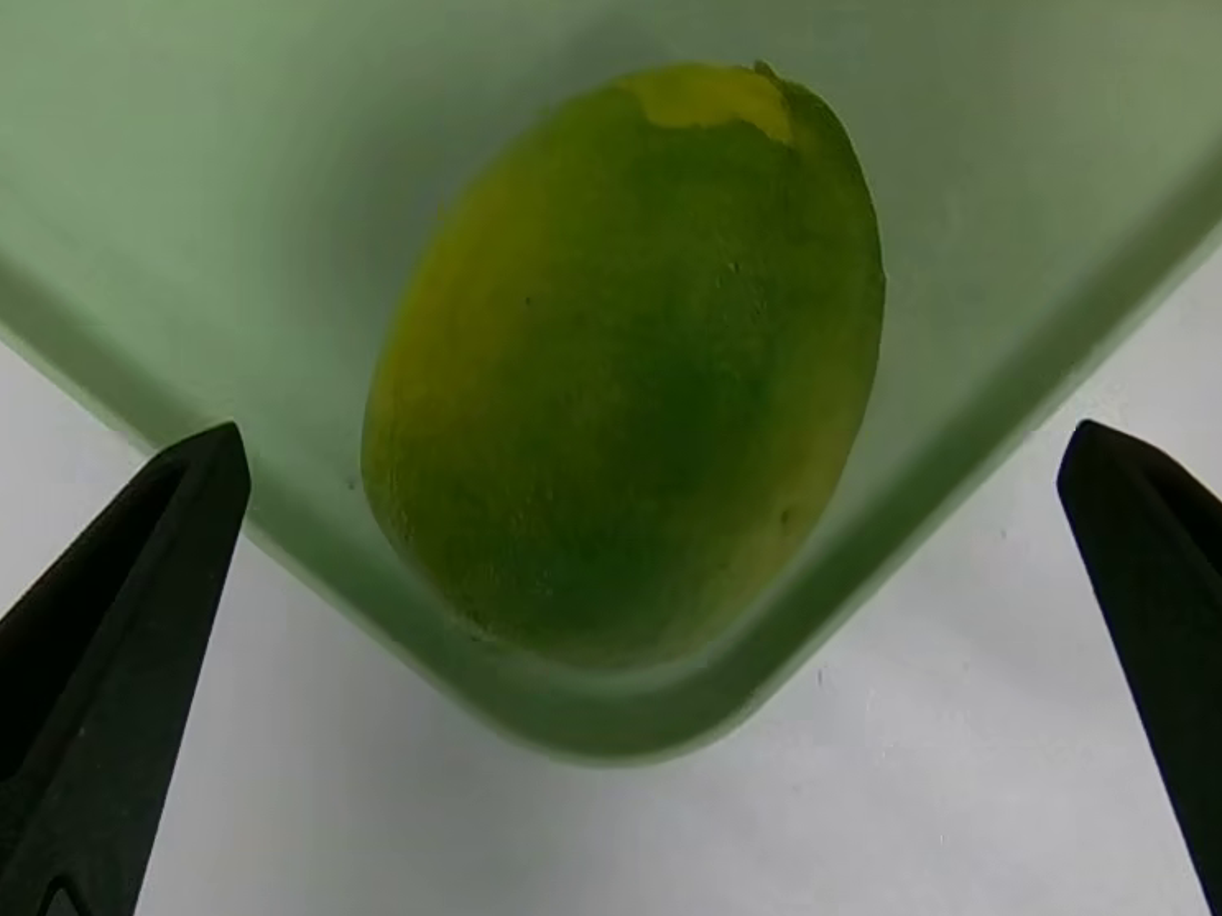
how wide the green fruit is, in cm?
Something like 5.9 centimetres.
what depth is the green fruit at
(in cm)
Roughly 11.8 centimetres from the viewpoint.
